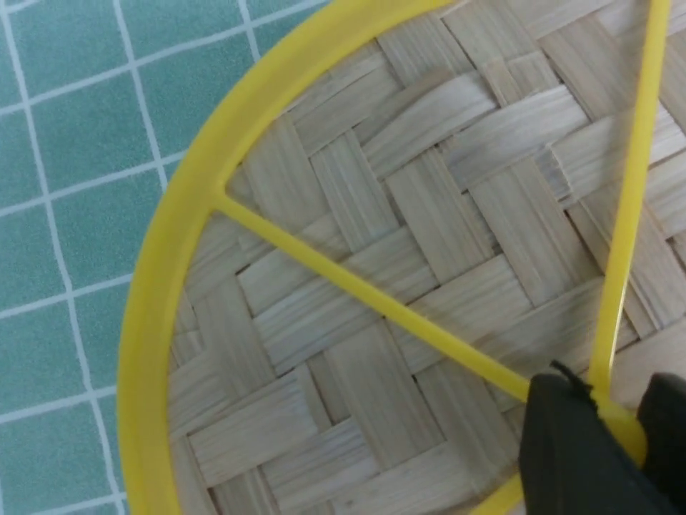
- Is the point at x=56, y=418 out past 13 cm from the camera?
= yes
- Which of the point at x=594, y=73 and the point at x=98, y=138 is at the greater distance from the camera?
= point at x=98, y=138
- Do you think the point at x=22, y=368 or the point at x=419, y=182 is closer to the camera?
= point at x=419, y=182
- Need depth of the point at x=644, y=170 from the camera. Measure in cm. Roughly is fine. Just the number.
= 13
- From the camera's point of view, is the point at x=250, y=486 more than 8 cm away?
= yes
